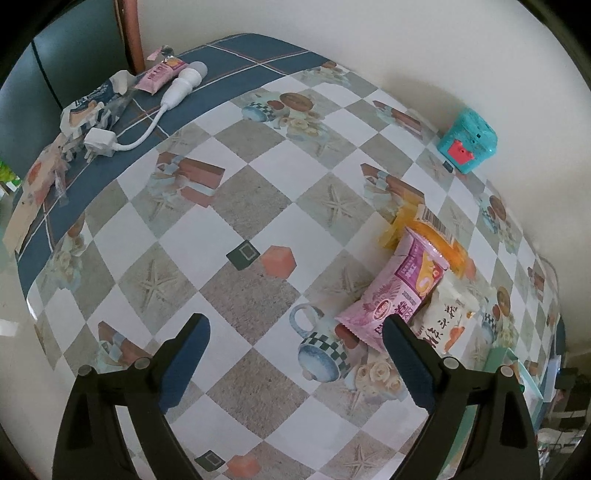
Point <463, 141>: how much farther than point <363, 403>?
72 mm
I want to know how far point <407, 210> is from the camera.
200 mm
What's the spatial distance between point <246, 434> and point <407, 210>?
256 mm
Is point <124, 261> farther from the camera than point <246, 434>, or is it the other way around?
Point <124, 261>
